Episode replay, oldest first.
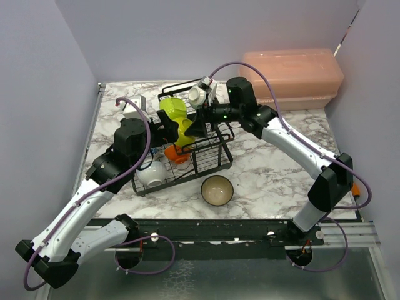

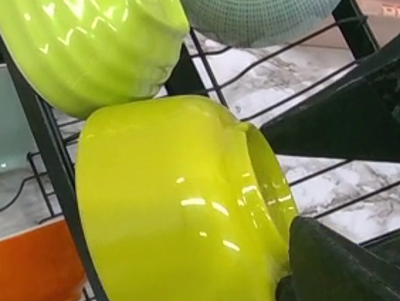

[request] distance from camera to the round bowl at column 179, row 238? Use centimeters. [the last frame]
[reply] 18.0 centimetres
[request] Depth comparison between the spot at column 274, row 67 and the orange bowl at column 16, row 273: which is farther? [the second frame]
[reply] The spot at column 274, row 67
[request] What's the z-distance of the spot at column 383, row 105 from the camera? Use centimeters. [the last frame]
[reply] 23.6 centimetres
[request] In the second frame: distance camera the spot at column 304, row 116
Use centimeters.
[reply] 23.9 centimetres
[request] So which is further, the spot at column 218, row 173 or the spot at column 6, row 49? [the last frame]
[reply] The spot at column 6, row 49
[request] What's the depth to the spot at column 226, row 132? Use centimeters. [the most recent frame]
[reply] 20.5 centimetres
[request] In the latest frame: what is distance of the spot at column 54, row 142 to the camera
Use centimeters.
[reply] 21.2 centimetres
